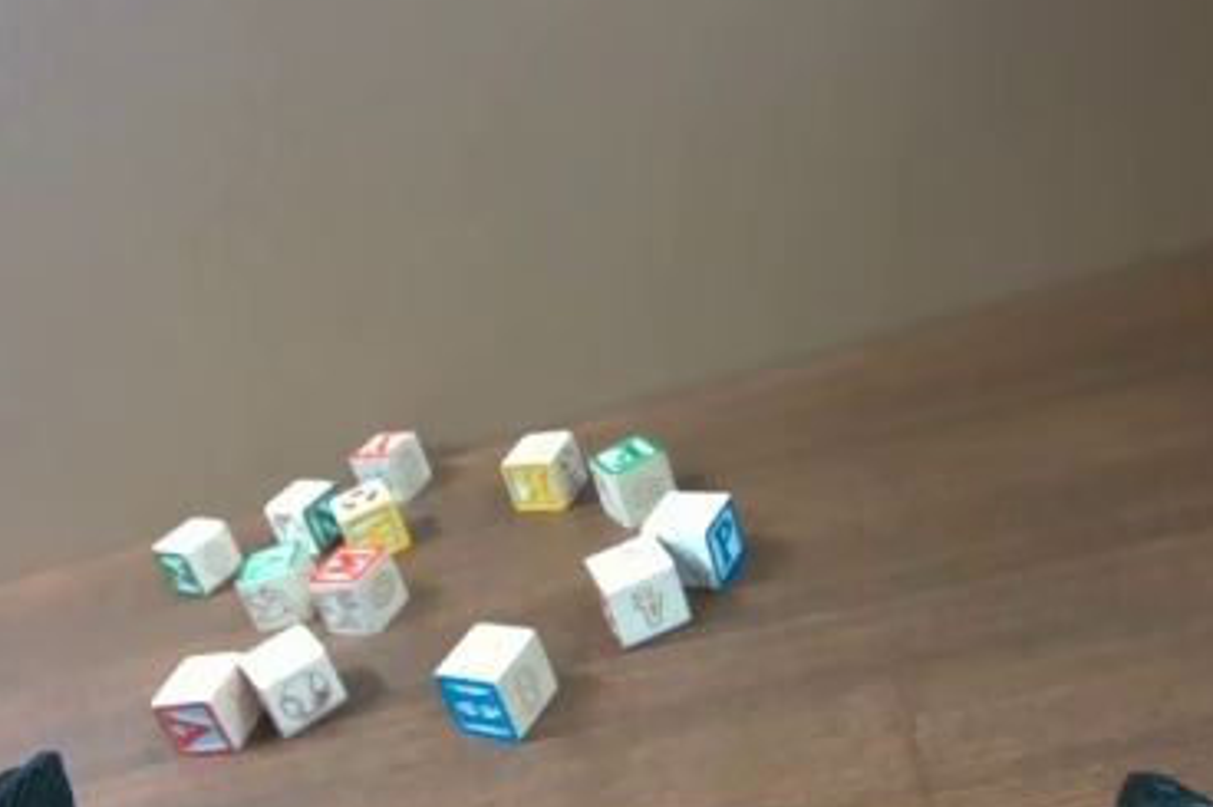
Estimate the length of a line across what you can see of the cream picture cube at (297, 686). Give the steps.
Physical span ≈ 3.8 cm
Endpoints: (271, 641), (318, 720)
Span in pixels = √((318 − 271)² + (720 − 641)²) = 92 px
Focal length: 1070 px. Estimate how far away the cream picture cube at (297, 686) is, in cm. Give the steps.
Depth = focal length × physical span ÷ span in pixels = 1070 × 3.8 ÷ 92 = 44.2 cm
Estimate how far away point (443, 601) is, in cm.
50.0
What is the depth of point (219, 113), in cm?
56.0
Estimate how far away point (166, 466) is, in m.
0.65
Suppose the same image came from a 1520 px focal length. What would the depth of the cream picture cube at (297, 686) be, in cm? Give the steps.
Depth = focal length × physical span ÷ span in pixels = 1520 × 3.8 ÷ 92 = 62.8 cm
